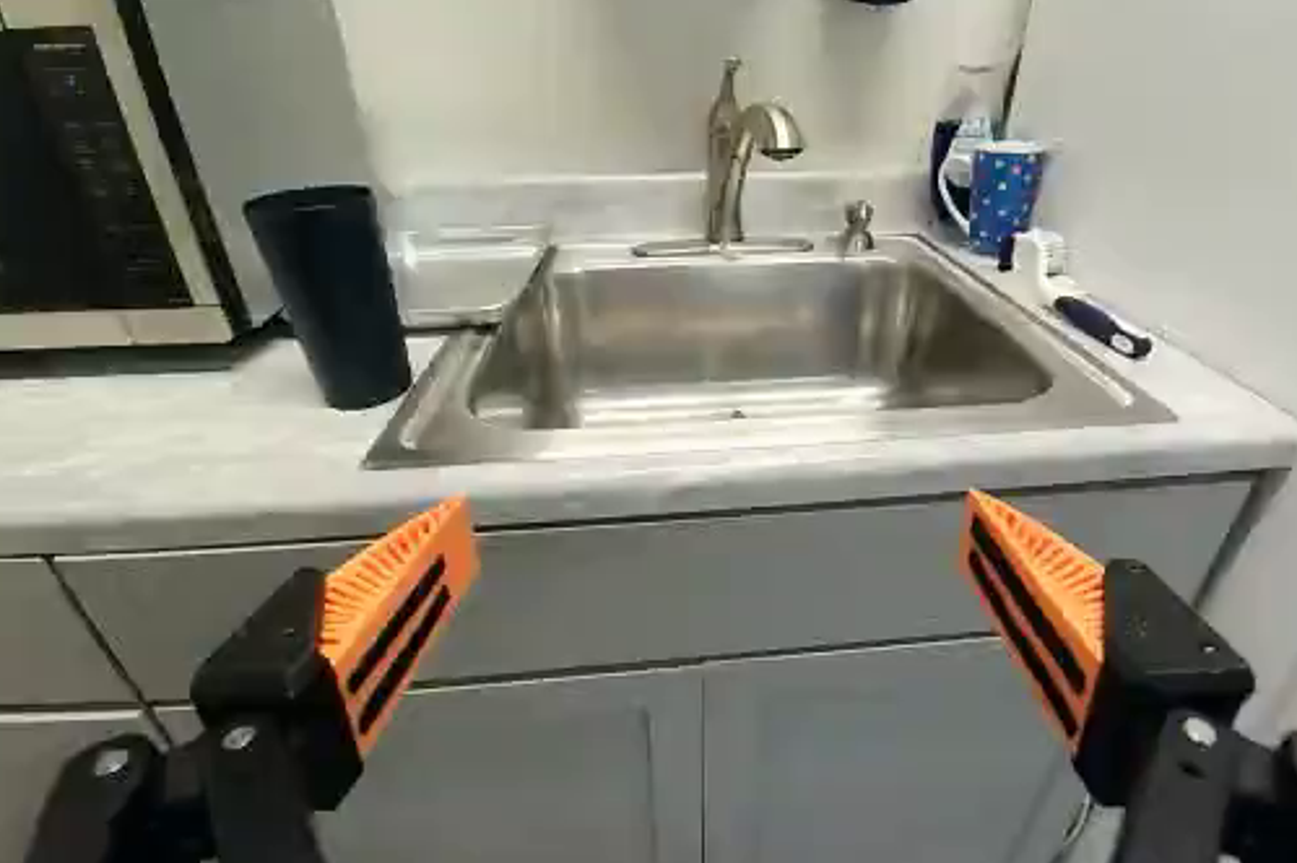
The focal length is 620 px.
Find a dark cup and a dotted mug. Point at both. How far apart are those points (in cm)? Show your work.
Dark cup: at (333, 295), depth ≈ 48.1 cm
Dotted mug: at (1007, 193), depth ≈ 82.6 cm
Offset in the image plane ≈ 70.9 cm
Depth offset = 82.6 - 48.1 = 34.5 cm
Distance = √(offset in the image plane² + depth offset²) = √(70.9² + 34.5²) = 78.8 cm
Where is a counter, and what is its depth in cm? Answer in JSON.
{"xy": [94, 448], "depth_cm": 47.9}
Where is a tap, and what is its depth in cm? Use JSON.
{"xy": [729, 178], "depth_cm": 81.5}
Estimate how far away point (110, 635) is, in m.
0.457
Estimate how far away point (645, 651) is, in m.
0.515
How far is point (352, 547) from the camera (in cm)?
44.2
